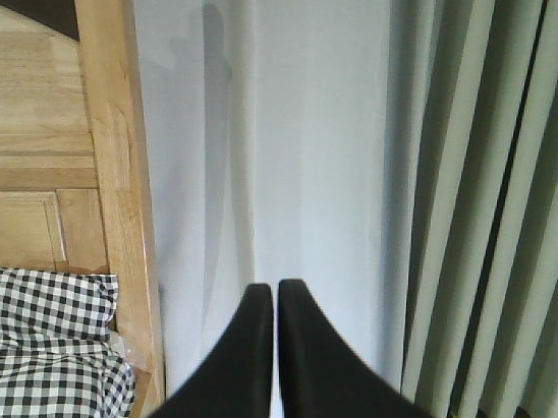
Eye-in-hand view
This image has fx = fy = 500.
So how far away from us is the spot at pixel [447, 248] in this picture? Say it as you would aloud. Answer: One hundred eight centimetres
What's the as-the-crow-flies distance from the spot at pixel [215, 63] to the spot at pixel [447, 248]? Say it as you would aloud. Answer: Sixty-two centimetres
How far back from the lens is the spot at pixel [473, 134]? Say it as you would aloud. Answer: Ninety-eight centimetres
